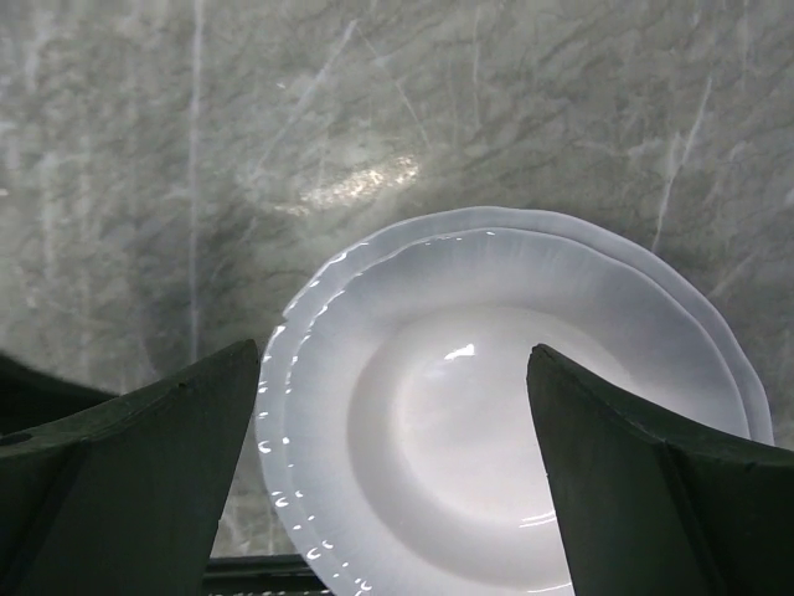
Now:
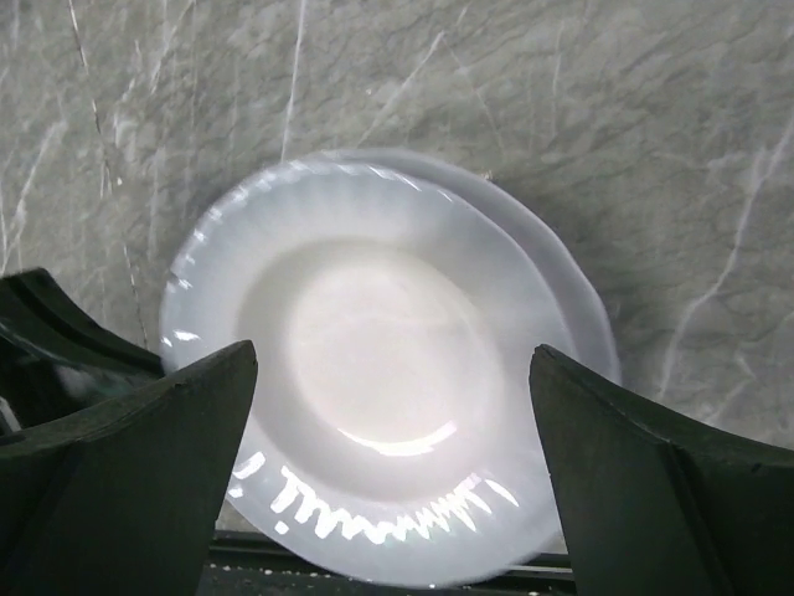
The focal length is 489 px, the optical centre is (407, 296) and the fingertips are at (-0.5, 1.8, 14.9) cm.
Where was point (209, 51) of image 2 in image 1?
[95, 42]
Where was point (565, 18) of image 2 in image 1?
[481, 4]
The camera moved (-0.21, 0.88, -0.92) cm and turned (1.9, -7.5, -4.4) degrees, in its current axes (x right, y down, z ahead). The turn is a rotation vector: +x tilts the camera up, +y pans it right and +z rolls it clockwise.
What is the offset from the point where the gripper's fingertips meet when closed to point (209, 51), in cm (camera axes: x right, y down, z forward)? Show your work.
Match in image 1: (95, 42)
Lens distortion: small
Corrected for the turn = (95, 42) rotated by (-1.9, 7.5, 4.4) degrees = (200, 59)
Parallax in x = 200 - 209 = -9 px, too small to triangulate
Estimated depth ≈ 29.3 cm
Right of the camera ≈ -12.0 cm
Down from the camera ≈ -14.8 cm
From the fingertips = (right, down, depth) - fingertips = (-12.0, -14.8, 29.3) - (-0.5, 1.8, 14.9) = (-11.5, -16.6, 14.4) cm
Is that point where the fingertips would close? no
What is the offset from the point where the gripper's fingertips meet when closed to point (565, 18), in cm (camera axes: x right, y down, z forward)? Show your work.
Match in image 1: (481, 4)
Lens distortion: small
Corrected for the turn = (481, 4) rotated by (-1.9, 7.5, 4.4) degrees = (568, 26)
Parallax in y = 26 - 18 = 8 px, too small to triangulate
Estimated depth ≈ 21.2 cm
Right of the camera ≈ 6.9 cm
Down from the camera ≈ -12.2 cm
From the fingertips = (right, down, depth) - fingertips = (6.9, -12.2, 21.2) - (-0.5, 1.8, 14.9) = (7.4, -14.0, 6.3) cm
Is that point where the fingertips would close? no
